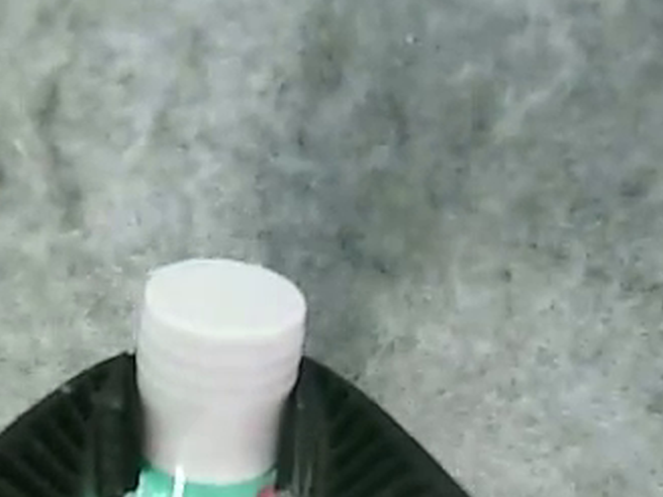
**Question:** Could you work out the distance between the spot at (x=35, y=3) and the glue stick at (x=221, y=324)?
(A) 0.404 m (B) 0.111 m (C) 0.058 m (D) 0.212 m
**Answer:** (C)

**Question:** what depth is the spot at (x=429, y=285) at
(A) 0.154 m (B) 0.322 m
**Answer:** (A)

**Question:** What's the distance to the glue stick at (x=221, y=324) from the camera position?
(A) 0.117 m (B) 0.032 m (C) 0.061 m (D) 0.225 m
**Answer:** (A)

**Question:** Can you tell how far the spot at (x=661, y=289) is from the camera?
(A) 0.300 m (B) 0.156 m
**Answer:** (B)

